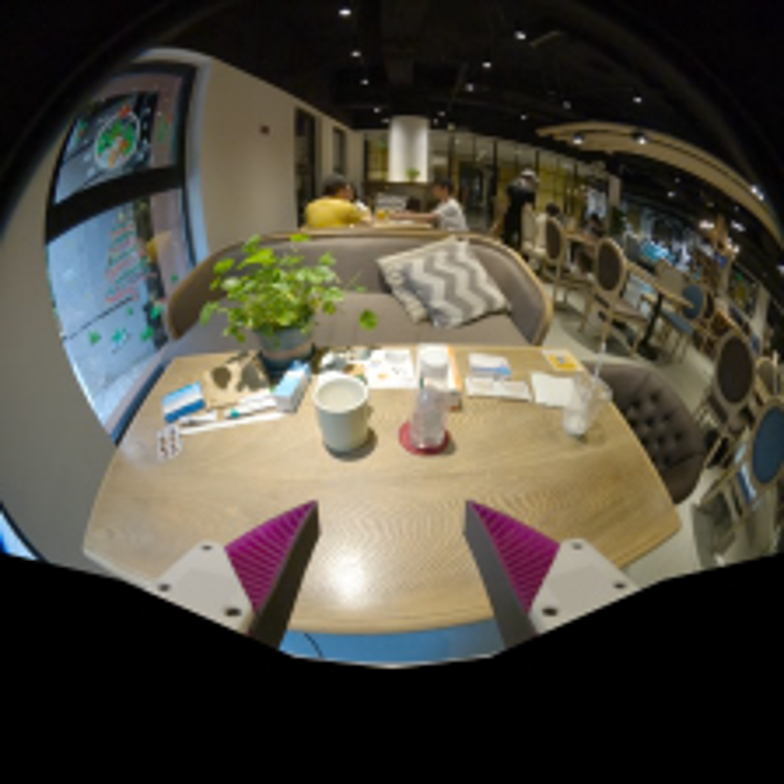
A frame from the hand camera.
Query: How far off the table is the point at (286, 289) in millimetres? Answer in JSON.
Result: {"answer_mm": 198}
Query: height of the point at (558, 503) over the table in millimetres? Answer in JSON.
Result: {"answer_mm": 0}
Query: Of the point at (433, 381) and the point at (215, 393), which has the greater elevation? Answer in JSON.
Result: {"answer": "point at (433, 381)"}
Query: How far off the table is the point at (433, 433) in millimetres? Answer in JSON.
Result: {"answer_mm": 39}
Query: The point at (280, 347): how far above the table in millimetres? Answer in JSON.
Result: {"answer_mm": 72}
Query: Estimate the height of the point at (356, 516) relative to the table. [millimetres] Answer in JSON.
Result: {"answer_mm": 0}
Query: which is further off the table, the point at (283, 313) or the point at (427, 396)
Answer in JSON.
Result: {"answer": "point at (283, 313)"}
